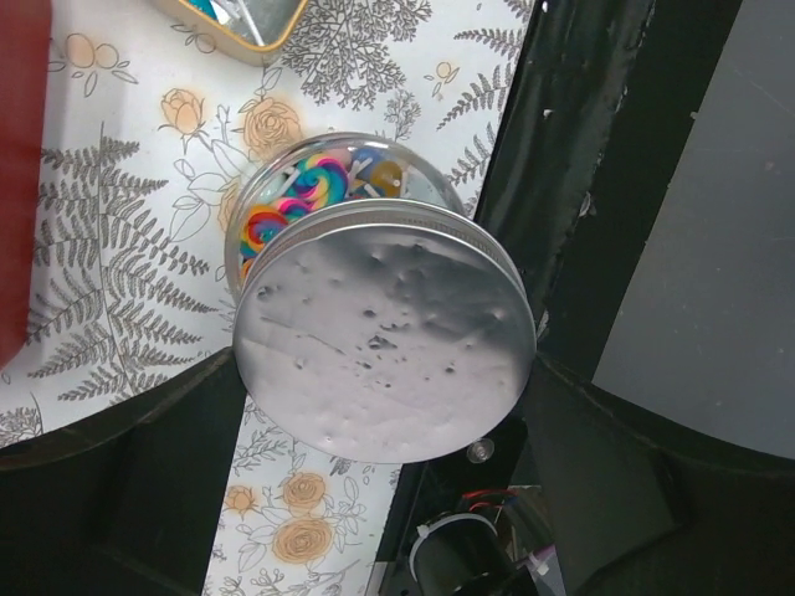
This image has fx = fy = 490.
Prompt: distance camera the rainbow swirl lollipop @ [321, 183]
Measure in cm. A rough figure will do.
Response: It's about 20 cm away.

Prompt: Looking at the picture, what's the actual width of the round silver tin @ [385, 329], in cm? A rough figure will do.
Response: Approximately 8 cm.

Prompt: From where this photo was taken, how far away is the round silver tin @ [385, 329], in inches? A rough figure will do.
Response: Roughly 5 in.

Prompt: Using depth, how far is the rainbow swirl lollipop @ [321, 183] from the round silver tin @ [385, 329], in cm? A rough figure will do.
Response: About 9 cm apart.

